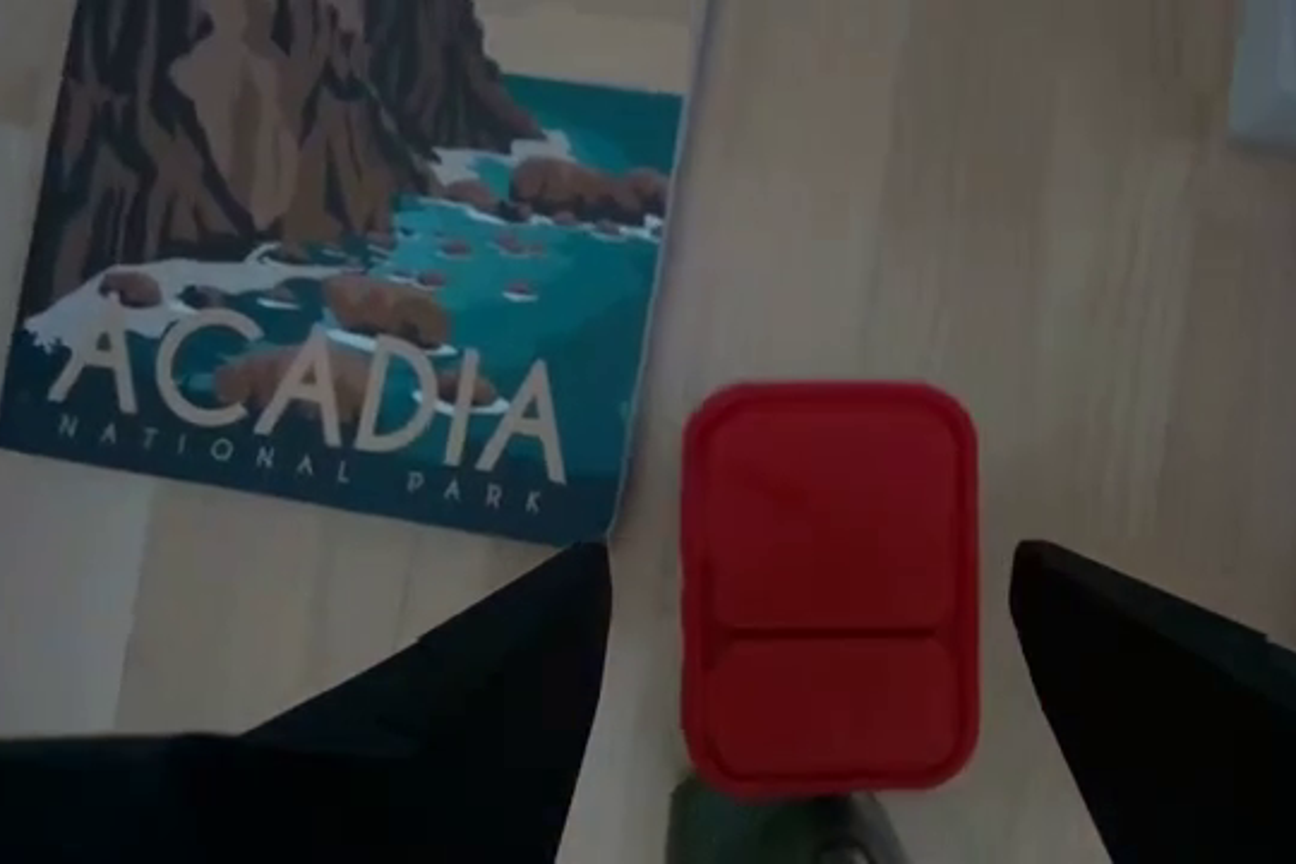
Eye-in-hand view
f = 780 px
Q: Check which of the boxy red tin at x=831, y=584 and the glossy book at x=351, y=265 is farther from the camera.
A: The glossy book.
